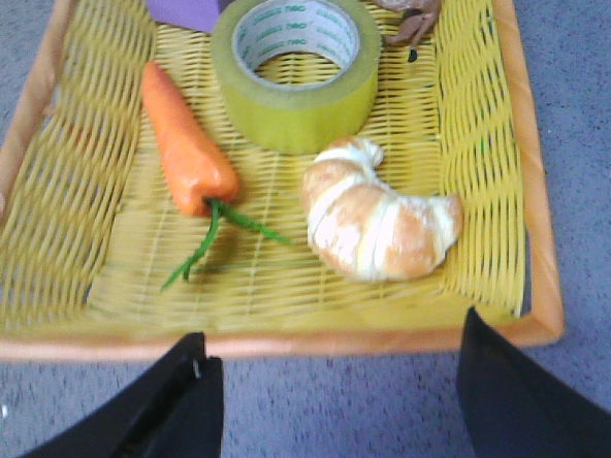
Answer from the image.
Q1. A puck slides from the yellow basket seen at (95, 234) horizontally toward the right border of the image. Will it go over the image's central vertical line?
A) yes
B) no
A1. A

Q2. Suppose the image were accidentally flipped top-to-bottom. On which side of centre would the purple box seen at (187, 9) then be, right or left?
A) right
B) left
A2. B

